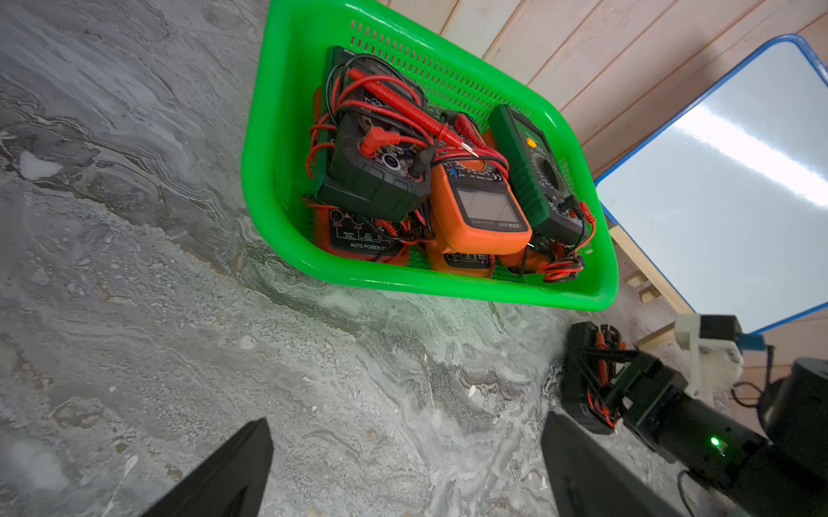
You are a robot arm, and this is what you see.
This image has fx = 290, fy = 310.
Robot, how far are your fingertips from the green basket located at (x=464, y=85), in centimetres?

approximately 33.9 centimetres

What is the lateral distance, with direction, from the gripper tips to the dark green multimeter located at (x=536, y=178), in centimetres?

12.5 centimetres to the right

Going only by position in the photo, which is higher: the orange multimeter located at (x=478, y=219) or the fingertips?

the orange multimeter located at (x=478, y=219)

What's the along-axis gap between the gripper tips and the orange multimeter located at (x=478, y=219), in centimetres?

approximately 15.7 centimetres

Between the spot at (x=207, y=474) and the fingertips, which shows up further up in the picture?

the fingertips

